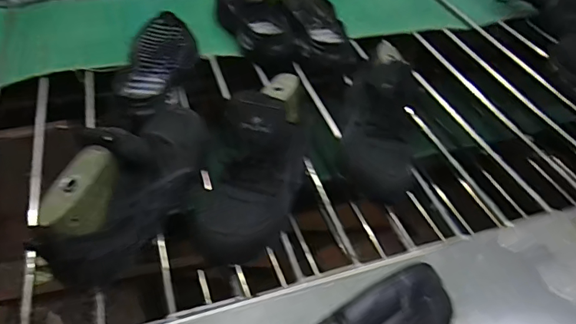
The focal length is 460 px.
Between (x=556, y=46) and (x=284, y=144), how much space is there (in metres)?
0.66

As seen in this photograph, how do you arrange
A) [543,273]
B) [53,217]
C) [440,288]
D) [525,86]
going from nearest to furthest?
[440,288] < [53,217] < [543,273] < [525,86]

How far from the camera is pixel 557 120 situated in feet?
2.44

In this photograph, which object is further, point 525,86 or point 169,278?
point 525,86

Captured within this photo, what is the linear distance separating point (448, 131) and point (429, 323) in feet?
1.48

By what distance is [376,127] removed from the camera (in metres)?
0.60

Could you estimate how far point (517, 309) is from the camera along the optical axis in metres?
0.46

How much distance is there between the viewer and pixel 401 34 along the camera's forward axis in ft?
3.03

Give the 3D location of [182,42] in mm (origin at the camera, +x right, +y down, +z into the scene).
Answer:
(-185, -211, 806)

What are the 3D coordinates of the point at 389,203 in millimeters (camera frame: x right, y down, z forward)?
(128, 52, 578)

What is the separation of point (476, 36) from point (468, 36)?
17 millimetres

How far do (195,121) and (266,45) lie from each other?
28.6cm

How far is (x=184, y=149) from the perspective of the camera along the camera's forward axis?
22.50 inches

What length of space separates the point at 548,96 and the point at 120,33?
0.77 meters

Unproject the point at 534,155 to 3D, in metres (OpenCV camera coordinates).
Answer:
(0.368, -0.009, 0.683)

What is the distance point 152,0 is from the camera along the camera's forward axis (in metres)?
0.93

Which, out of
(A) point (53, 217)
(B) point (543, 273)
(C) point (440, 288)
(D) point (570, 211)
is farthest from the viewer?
(D) point (570, 211)

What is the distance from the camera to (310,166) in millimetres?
637

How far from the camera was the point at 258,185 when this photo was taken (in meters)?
0.52

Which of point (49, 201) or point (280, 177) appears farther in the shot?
point (280, 177)

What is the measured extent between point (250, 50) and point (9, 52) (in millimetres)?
432

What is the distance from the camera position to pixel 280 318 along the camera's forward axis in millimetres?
429

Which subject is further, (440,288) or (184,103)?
(184,103)
